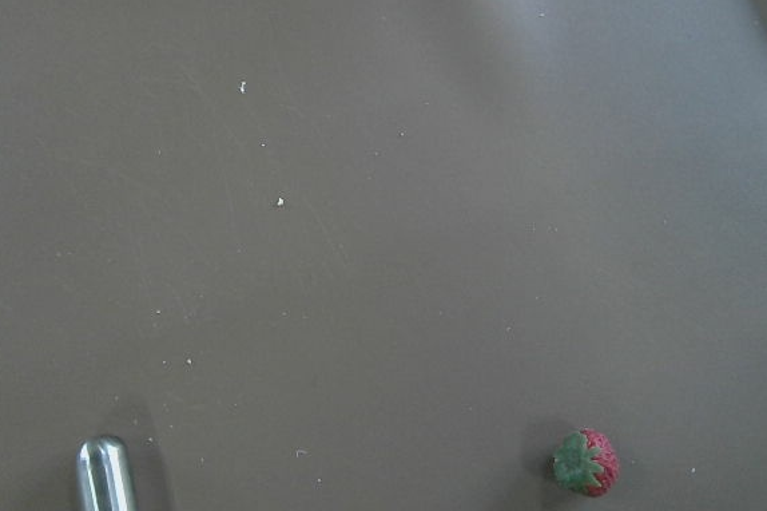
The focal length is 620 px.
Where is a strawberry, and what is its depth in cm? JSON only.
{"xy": [585, 458], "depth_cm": 31.2}
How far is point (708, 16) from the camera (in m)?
0.409
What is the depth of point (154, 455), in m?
0.315
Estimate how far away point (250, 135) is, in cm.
35.6
